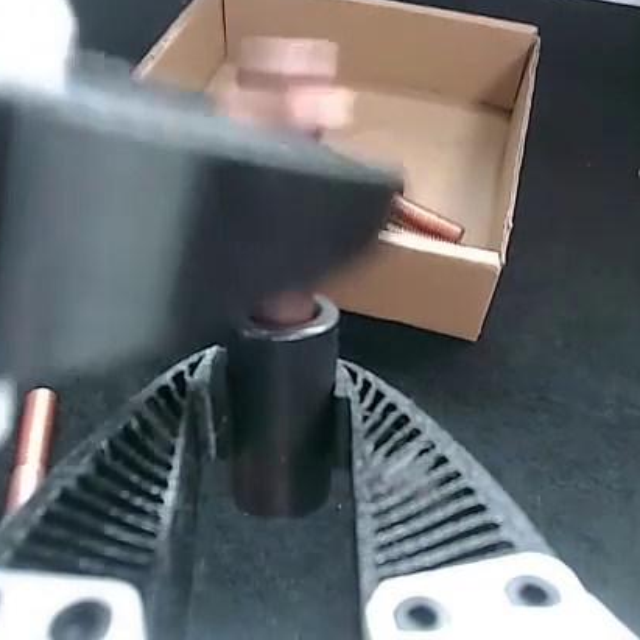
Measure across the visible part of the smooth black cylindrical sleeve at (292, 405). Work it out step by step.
True span ≈ 1.7 cm
Edge pixels: (231, 404), (333, 406)
Span in the image = √((333 - 231)² + (406 - 404)²) = 102 px
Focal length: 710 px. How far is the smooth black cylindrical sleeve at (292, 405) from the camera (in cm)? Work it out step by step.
Distance from the camera = focal length × true span / span in the image = 710 × 1.7 / 102 = 11.8 cm
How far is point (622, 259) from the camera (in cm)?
26.6
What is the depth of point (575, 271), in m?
0.262
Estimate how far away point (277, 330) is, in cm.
10.9
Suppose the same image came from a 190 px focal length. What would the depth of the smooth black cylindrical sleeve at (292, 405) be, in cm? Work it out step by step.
Distance from the camera = focal length × true span / span in the image = 190 × 1.7 / 102 = 3.2 cm
